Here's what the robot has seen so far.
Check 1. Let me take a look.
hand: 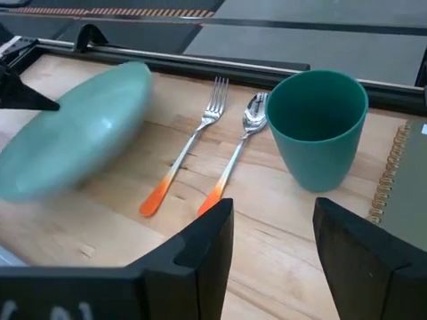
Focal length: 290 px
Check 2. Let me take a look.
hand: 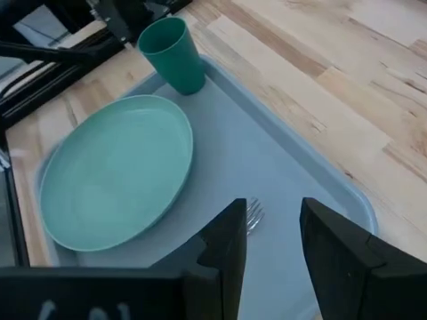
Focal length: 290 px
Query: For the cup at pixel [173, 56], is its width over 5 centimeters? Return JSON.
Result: {"result": true}
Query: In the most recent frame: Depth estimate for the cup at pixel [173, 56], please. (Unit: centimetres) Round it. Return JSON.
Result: {"result_cm": 41}
